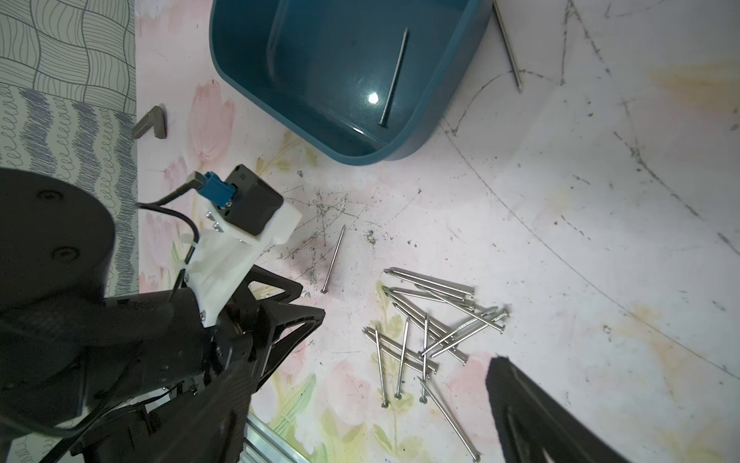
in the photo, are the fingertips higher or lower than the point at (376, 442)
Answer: higher
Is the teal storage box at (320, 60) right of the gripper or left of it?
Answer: left
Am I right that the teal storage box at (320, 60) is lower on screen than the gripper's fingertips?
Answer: no
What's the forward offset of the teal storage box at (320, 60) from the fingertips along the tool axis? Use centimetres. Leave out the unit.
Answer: 24.4
